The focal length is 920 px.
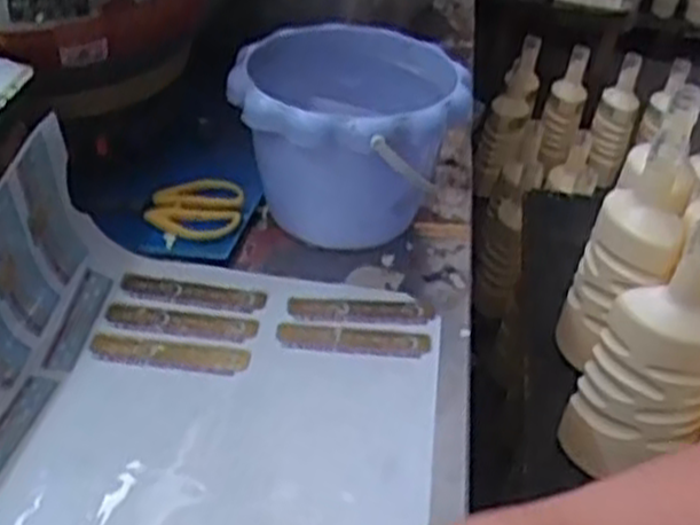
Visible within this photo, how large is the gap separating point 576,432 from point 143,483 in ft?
1.633

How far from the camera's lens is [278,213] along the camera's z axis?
2.098 ft

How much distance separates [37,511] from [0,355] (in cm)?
10.8

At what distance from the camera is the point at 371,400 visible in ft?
1.702

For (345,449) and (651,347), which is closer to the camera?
(345,449)

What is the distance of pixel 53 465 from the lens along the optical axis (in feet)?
1.510

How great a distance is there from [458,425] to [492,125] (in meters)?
1.461

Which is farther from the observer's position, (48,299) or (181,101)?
(181,101)

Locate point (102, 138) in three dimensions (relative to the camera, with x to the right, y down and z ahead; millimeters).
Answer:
(-173, -87, 641)

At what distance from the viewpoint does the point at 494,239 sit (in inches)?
60.31

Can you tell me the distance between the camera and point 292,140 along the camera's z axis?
0.556m

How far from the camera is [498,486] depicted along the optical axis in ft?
4.295

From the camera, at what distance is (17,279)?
0.519 metres

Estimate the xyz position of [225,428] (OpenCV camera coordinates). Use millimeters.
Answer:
(-66, 88, 487)

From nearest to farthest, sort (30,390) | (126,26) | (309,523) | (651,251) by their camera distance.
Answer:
1. (309,523)
2. (30,390)
3. (126,26)
4. (651,251)

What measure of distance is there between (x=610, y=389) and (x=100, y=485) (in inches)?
18.87

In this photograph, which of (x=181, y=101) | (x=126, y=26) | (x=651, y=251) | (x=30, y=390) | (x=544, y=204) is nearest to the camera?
(x=30, y=390)

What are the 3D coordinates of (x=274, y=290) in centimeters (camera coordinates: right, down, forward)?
(-4.8, 1.8, 58.6)

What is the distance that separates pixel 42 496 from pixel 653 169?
23.41 inches

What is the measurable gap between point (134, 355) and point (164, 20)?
0.714ft

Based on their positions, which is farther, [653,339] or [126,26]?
[653,339]

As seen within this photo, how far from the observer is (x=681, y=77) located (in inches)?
90.10

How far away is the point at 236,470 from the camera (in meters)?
0.468
